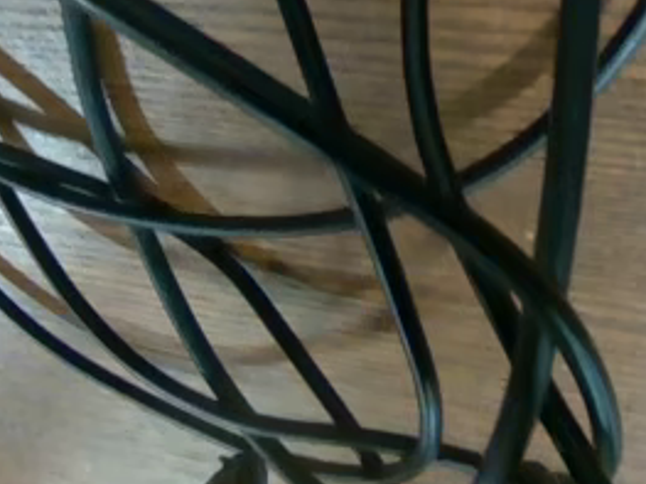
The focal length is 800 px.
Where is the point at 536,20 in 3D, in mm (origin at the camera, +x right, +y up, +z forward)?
(29, 30, 105)

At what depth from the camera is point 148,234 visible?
0.500 feet

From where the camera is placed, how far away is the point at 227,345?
167mm

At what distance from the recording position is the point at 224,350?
0.552ft

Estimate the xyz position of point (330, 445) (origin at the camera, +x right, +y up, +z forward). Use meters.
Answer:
(0.002, -0.042, 0.168)

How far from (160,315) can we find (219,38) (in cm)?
6.7

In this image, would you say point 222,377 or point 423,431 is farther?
point 222,377

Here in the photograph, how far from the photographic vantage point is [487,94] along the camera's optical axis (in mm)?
114

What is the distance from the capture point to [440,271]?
0.14 m

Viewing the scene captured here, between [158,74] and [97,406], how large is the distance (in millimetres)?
95

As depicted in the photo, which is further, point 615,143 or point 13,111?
point 13,111

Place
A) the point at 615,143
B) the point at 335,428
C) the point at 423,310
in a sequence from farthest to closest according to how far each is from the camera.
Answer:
the point at 335,428 → the point at 423,310 → the point at 615,143

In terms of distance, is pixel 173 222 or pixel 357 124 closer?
pixel 357 124

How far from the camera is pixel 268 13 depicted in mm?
120

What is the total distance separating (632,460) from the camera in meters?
0.15

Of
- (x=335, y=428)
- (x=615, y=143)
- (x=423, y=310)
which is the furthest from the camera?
(x=335, y=428)

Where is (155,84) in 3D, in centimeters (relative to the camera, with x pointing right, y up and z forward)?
(-2.8, 2.6, 13.5)

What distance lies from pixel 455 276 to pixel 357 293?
20mm

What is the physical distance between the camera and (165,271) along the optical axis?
0.16 meters

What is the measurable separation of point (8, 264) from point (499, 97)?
0.12 meters

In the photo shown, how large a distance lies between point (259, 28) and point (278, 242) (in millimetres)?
41

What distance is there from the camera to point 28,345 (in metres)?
0.19

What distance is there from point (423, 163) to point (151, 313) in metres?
0.08
